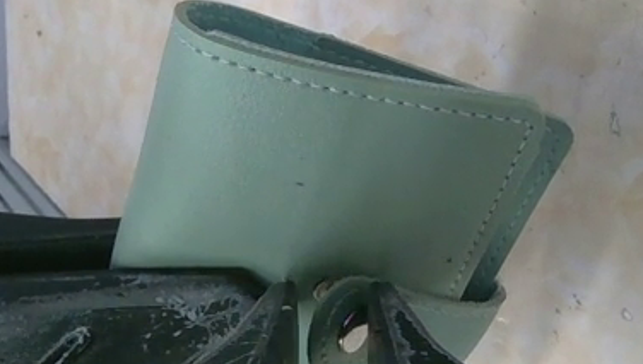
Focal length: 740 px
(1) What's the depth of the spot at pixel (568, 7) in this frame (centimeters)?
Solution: 17.9 centimeters, roughly.
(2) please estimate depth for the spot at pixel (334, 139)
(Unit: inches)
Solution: 5.1 inches or so.
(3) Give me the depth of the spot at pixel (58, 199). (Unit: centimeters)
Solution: 52.7 centimeters.
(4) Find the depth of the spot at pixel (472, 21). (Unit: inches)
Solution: Around 8.1 inches.
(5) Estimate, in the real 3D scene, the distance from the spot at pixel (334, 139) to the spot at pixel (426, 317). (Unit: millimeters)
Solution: Estimated: 45 millimeters.
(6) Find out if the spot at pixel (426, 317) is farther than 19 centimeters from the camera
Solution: No.
